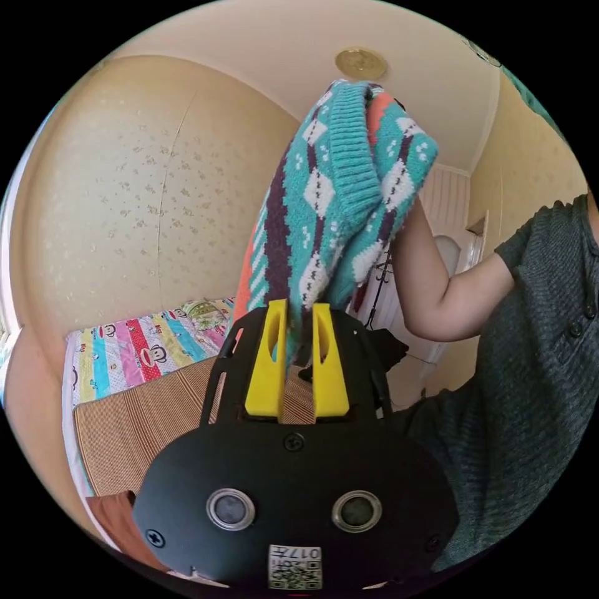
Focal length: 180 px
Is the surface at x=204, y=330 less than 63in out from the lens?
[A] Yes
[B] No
[A]

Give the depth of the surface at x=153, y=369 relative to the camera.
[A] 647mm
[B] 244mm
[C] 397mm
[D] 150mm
[A]

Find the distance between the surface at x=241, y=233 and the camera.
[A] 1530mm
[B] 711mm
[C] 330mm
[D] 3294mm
[A]

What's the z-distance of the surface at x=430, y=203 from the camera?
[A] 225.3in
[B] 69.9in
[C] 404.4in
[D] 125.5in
[B]

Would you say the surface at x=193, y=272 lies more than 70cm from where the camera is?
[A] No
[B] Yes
[B]

